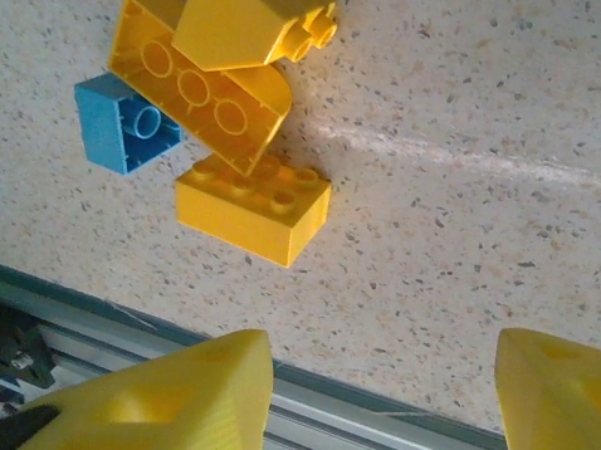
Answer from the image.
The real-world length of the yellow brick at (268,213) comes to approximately 52 mm.
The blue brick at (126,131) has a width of 35 mm.
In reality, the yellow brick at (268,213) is 35 mm wide.
